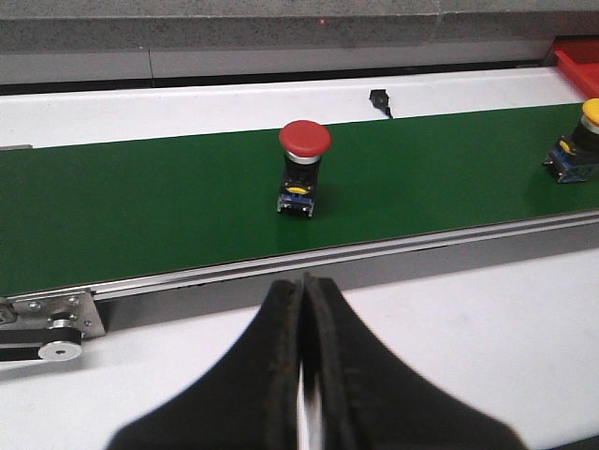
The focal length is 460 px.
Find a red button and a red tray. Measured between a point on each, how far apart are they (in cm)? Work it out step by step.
Red button: pixel (304, 138), depth ≈ 33.2 cm
Red tray: pixel (577, 55), depth ≈ 71.5 cm
Difference across the image ≈ 46.2 cm
Depth difference = 71.5 − 33.2 = 38.3 cm
Total distance = √(difference across the image² + depth difference²) = √(46.2² + 38.3²) = 60.0 cm
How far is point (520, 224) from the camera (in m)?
0.40
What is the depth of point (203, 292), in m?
0.40
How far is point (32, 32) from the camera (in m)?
0.50
